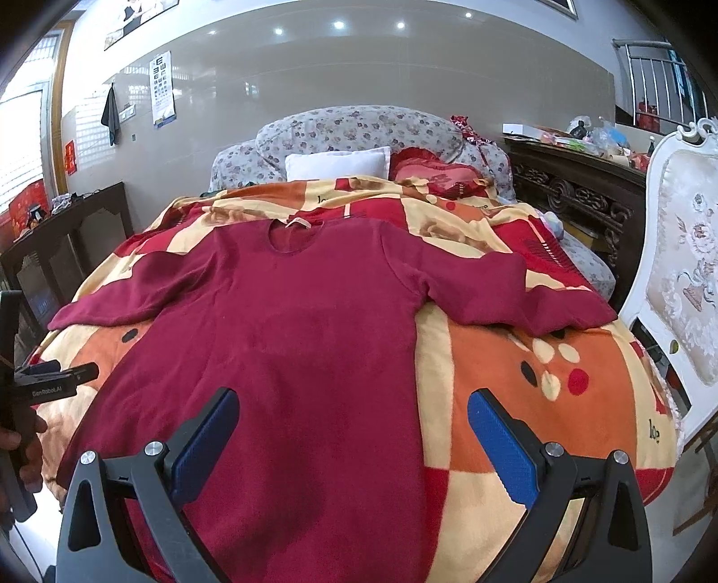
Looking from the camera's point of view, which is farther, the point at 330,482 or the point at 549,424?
the point at 549,424

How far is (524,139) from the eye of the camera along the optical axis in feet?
3.21

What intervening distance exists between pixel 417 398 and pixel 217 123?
163.0 centimetres

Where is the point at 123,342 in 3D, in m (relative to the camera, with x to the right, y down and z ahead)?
(-0.336, 0.049, 0.295)

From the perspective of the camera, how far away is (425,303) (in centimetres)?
33.2

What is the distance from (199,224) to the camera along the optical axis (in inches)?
21.61

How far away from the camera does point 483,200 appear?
2.729ft

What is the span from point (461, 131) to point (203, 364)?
1.26m

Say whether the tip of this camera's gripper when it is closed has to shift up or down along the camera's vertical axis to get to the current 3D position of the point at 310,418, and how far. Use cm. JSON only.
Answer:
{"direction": "down", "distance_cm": 5.2}

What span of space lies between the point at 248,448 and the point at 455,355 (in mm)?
212

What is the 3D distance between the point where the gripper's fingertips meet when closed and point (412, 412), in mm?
101

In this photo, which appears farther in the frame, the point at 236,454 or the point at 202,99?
the point at 202,99

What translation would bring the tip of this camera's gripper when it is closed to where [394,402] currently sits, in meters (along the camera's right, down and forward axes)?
(0.032, 0.041, 0.088)

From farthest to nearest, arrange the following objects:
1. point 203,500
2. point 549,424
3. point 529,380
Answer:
1. point 529,380
2. point 549,424
3. point 203,500

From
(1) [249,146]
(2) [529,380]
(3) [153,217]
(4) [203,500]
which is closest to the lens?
(4) [203,500]

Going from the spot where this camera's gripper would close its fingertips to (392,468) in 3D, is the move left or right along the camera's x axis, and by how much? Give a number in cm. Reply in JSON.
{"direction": "right", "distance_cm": 2.6}

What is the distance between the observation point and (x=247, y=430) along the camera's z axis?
19.7 centimetres

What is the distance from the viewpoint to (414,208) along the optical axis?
0.58 meters

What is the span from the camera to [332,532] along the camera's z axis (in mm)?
133

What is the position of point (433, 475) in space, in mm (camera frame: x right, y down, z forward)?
(57, 120, 167)

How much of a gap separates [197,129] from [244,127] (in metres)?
0.31

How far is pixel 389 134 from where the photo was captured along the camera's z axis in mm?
947

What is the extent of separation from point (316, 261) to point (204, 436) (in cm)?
33.7

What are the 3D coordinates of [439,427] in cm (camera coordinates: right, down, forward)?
(6.9, 9.6, 20.1)

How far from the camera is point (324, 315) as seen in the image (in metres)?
0.31

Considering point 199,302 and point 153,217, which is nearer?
point 199,302

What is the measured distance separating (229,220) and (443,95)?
4.177ft
